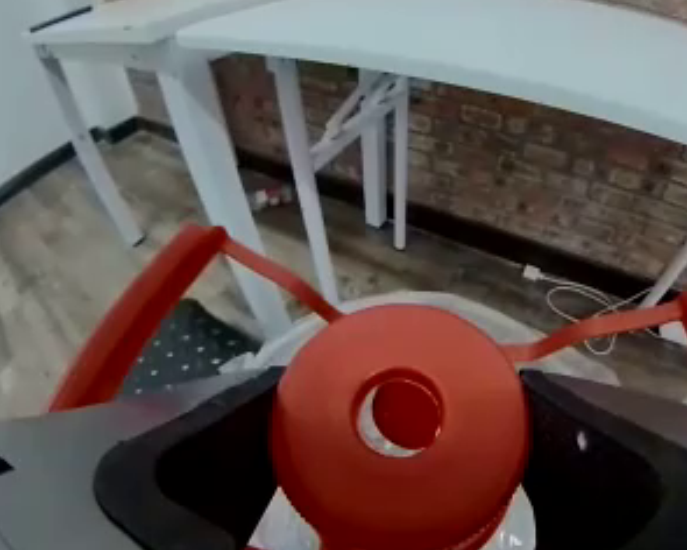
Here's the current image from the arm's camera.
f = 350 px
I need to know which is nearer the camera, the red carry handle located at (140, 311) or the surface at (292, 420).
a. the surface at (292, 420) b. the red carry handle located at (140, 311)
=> a.
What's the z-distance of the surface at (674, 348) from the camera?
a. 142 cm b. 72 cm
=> b.
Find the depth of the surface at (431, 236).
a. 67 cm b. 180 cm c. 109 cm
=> c.
